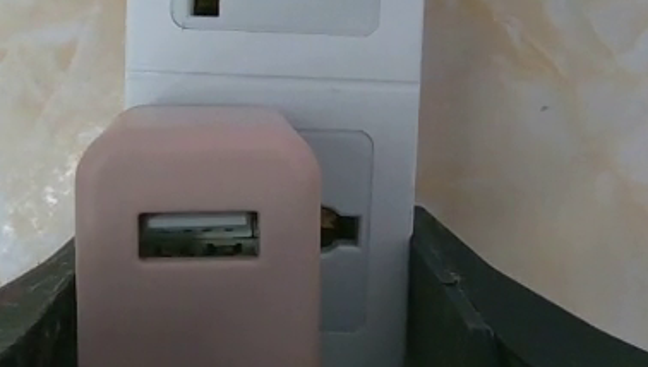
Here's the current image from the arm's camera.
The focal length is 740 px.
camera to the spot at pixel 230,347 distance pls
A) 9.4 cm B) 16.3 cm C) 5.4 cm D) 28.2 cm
A

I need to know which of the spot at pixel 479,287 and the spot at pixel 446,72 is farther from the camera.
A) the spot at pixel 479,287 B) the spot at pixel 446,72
B

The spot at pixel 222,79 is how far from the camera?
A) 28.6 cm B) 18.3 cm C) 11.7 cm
C

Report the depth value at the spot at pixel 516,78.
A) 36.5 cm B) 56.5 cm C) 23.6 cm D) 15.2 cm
D

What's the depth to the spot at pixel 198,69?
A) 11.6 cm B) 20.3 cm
A

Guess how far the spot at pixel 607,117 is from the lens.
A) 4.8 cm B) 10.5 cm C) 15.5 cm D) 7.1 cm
C

